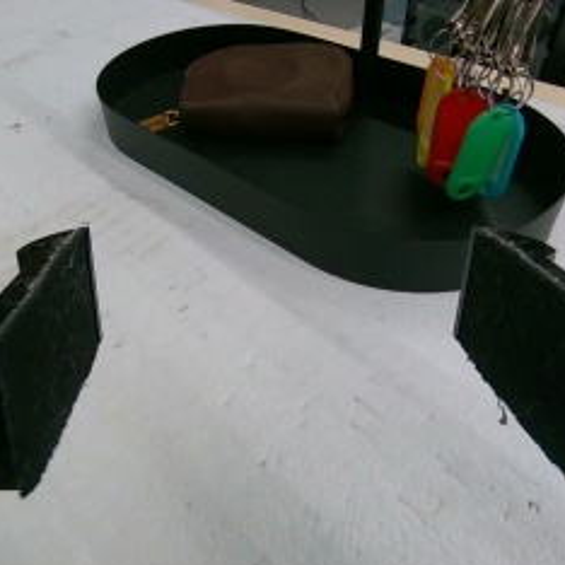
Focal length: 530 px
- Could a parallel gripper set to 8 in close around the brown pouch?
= yes
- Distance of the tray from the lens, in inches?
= 11.0
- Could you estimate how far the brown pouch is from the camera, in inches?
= 12.4
